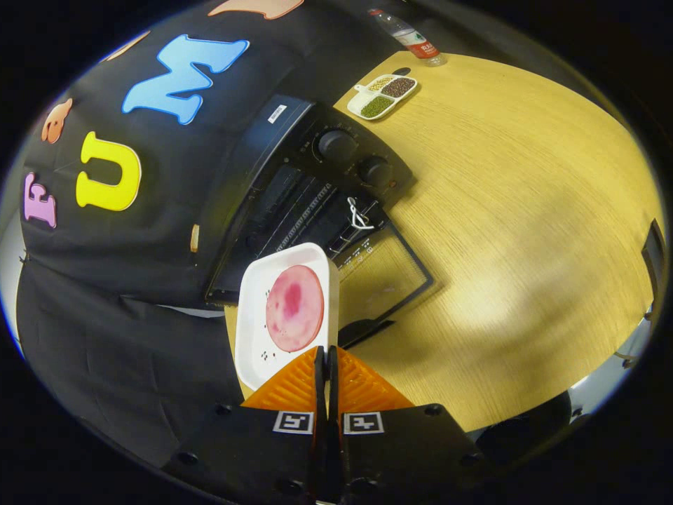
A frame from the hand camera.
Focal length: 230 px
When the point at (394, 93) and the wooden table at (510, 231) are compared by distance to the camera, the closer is the wooden table at (510, 231).
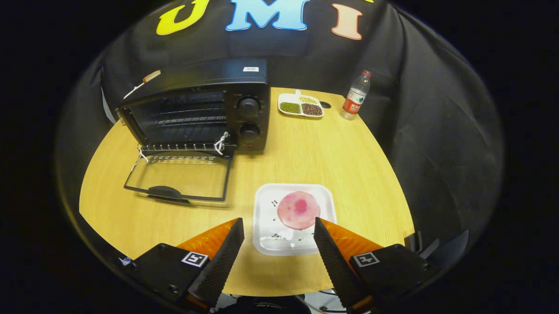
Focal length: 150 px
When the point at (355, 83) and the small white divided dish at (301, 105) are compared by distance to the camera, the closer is the point at (355, 83).
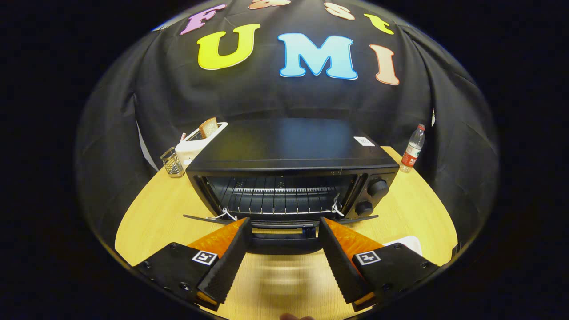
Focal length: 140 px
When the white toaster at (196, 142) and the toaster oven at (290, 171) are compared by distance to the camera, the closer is the toaster oven.
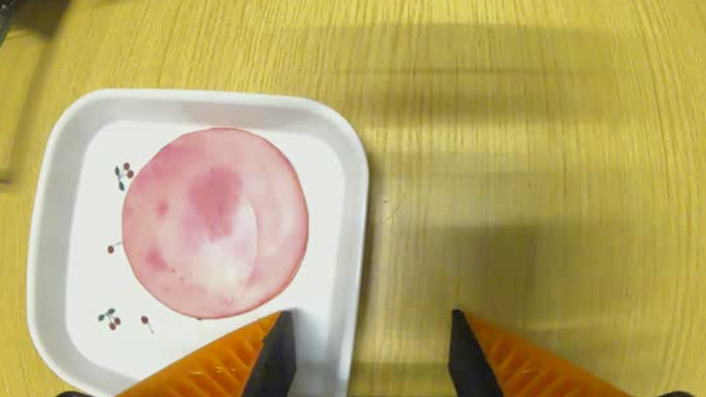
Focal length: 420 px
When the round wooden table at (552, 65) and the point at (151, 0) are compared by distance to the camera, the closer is the round wooden table at (552, 65).
